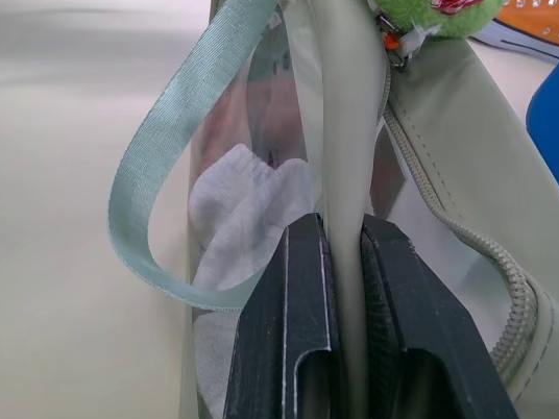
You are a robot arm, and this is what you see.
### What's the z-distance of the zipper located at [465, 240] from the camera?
0.096 m from the camera.

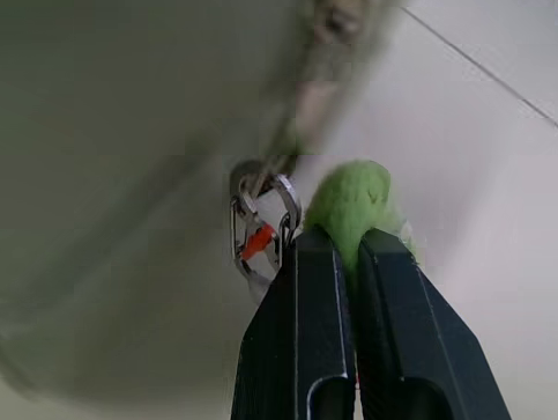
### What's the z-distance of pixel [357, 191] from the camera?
0.088 m from the camera.

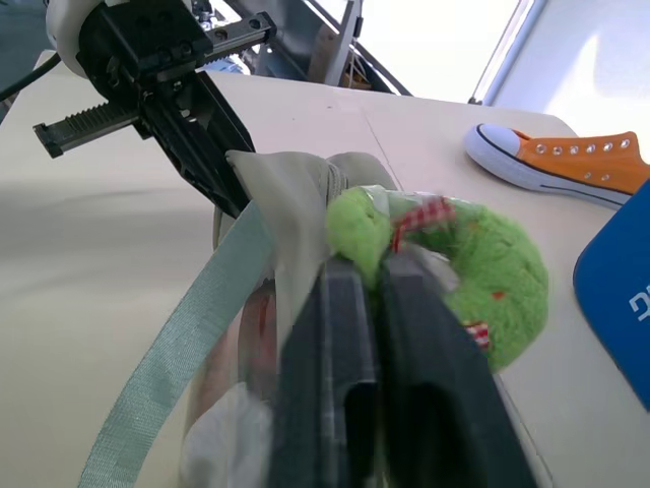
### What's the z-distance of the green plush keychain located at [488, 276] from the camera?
0.098 m from the camera.

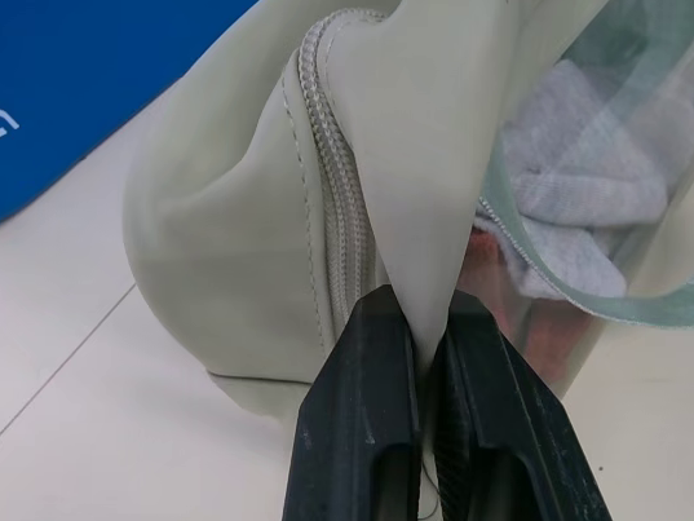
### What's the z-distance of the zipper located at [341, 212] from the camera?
0.093 m from the camera.

